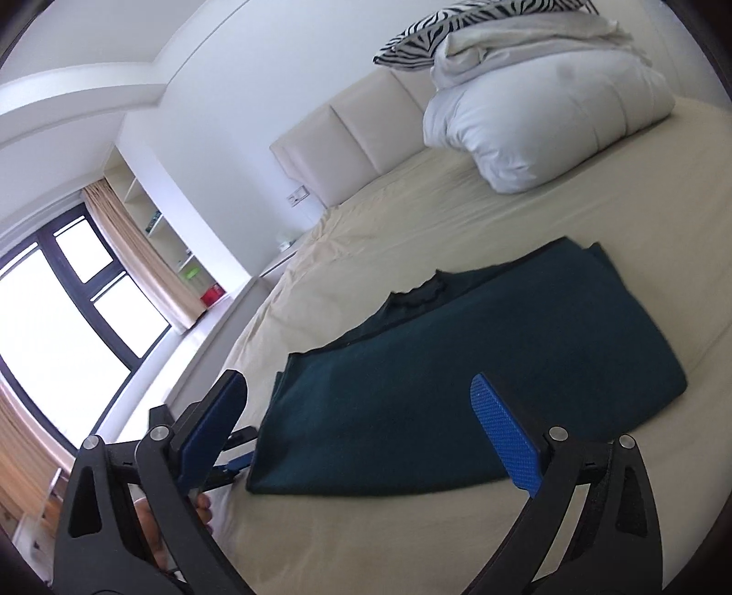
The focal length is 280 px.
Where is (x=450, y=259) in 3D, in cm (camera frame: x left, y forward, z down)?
(-17.5, 50.0, -6.2)

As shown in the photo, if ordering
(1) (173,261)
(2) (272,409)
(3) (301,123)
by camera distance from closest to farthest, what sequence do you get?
(2) (272,409) → (3) (301,123) → (1) (173,261)

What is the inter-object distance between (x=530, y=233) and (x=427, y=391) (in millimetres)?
318

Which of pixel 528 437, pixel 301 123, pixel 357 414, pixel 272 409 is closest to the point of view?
pixel 528 437

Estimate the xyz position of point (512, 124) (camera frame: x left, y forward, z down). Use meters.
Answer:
(-0.315, 0.427, -0.341)

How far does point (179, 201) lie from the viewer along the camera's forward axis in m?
2.015

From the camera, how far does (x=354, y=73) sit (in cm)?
169.3

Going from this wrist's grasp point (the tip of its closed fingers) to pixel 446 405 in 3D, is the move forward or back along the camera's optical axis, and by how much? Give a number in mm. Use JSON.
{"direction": "forward", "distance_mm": 139}

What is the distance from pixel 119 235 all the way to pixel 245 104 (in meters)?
1.767

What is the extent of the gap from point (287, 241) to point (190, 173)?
3.719ft

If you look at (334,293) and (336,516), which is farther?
(334,293)

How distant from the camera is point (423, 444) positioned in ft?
0.822

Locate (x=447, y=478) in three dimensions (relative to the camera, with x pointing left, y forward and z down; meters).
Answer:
(-0.083, 0.206, 0.169)

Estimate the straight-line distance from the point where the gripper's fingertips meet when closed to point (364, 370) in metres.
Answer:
0.274

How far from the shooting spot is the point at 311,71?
5.719ft

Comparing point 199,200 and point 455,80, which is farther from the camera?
point 199,200

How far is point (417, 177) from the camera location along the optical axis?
4.276 feet

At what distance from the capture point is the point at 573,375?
194 mm

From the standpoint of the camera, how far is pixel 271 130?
2.065 m

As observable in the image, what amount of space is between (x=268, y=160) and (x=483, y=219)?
88.10 inches

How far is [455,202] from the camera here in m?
0.704

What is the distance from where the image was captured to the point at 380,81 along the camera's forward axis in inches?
57.25

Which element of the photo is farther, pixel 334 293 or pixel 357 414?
pixel 334 293

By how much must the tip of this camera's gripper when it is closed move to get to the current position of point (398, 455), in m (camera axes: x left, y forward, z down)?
(-0.043, 0.127, 0.133)

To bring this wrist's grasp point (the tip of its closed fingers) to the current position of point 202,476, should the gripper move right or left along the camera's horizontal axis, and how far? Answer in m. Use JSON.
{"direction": "left", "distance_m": 0.048}

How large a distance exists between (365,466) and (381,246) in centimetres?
60.7

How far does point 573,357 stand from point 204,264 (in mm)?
2740
